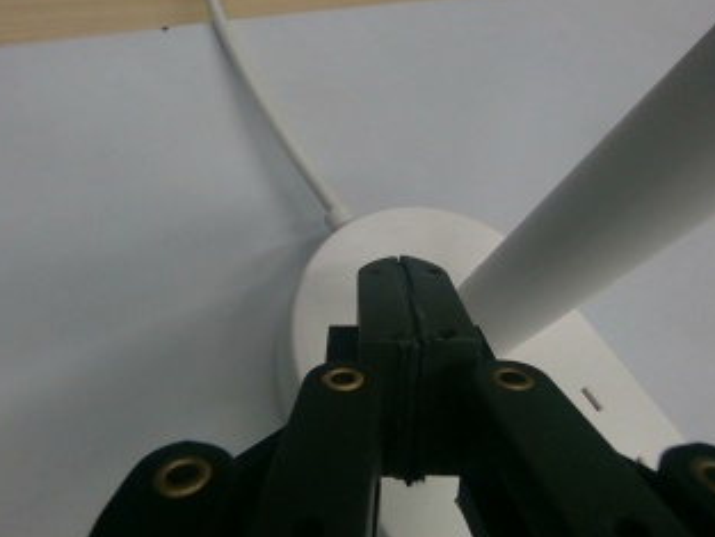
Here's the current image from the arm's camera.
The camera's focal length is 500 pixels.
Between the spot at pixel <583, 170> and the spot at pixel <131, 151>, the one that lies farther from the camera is the spot at pixel <131, 151>.
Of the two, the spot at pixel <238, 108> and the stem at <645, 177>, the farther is the spot at pixel <238, 108>.
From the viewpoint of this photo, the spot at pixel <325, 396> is seven centimetres away.
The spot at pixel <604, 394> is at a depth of fifteen centimetres.
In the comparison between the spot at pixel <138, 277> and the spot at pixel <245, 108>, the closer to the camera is the spot at pixel <138, 277>.
